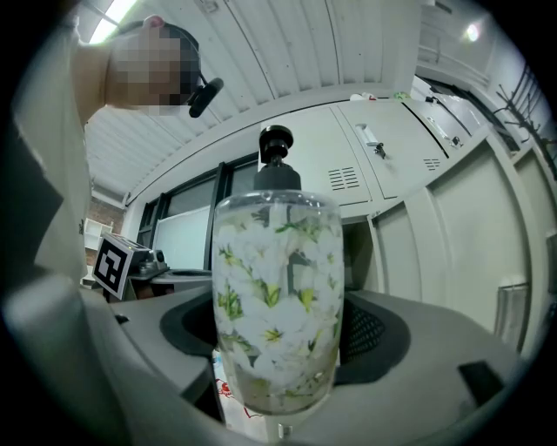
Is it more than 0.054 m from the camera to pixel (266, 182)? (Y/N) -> Y.
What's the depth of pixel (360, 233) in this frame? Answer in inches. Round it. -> Approximately 15 in.
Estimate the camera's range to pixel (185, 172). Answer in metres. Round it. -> Approximately 1.66 m.
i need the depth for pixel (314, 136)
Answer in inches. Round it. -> Approximately 14 in.
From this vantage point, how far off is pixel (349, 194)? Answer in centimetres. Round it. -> Approximately 28 cm.
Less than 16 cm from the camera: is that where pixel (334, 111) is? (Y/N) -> N.
